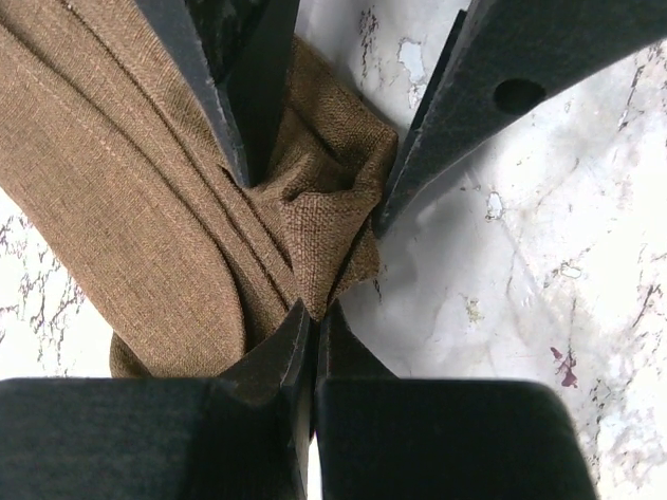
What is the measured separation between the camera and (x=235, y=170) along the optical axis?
12.8 centimetres

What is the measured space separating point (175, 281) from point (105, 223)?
0.041m

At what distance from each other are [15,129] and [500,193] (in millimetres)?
203

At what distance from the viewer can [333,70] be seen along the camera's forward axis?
14.3 cm

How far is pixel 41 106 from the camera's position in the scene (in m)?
0.177

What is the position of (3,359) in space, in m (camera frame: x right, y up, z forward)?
(-0.210, -0.070, 0.263)

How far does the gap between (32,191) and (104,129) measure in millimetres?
51

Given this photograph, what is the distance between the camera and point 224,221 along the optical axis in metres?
0.159

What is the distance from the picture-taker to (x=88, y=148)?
17.4 centimetres

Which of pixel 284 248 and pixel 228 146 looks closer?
pixel 228 146

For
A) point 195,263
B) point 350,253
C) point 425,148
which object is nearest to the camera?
point 425,148

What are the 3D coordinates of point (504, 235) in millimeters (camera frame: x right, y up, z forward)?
(56, 5, 134)

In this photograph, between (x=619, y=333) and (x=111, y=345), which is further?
(x=111, y=345)

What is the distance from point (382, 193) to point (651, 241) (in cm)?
8.0

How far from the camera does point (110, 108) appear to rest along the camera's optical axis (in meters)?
0.168

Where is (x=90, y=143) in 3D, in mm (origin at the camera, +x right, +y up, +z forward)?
(-101, 45, 173)

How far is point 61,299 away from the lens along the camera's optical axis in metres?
0.228

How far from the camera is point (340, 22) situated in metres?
0.140

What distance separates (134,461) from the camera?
29 mm

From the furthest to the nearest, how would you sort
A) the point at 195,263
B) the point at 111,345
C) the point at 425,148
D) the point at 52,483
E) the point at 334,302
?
the point at 111,345
the point at 195,263
the point at 334,302
the point at 425,148
the point at 52,483

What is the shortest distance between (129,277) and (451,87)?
157 mm
